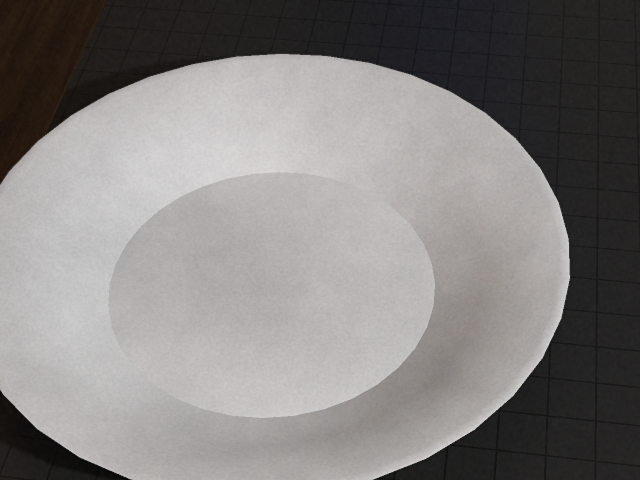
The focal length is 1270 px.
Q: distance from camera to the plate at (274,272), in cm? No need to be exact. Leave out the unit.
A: 40
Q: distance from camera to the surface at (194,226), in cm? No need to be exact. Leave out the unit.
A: 41
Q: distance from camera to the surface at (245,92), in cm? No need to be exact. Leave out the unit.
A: 44
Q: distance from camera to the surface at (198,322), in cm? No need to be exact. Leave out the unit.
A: 38
